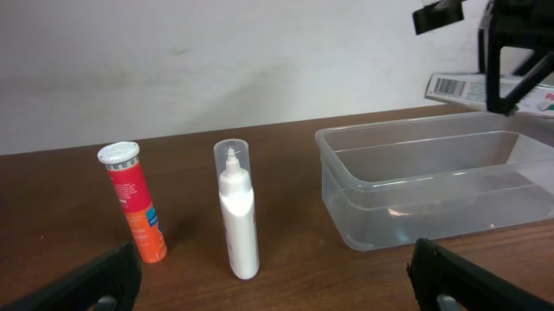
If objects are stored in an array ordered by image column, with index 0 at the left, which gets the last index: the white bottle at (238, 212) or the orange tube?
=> The white bottle.
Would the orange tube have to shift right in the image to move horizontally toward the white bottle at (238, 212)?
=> Yes.
